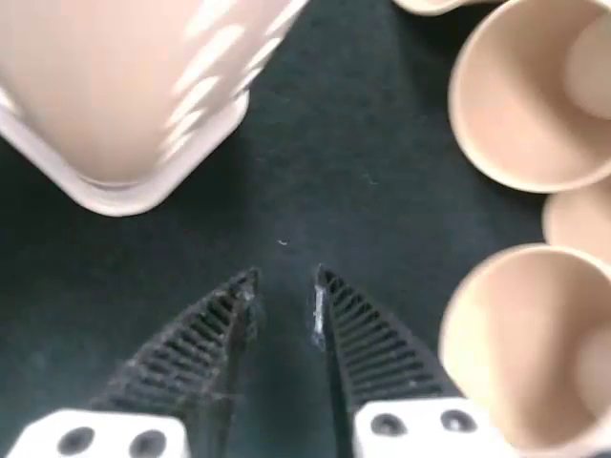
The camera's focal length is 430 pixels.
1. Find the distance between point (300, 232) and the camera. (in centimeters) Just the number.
17.5
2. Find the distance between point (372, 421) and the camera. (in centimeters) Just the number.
7.8
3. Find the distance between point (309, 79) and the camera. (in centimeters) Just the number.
18.4
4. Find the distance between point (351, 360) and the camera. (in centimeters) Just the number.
9.7
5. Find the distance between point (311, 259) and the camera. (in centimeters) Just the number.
17.6
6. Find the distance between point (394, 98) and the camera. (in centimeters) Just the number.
19.7
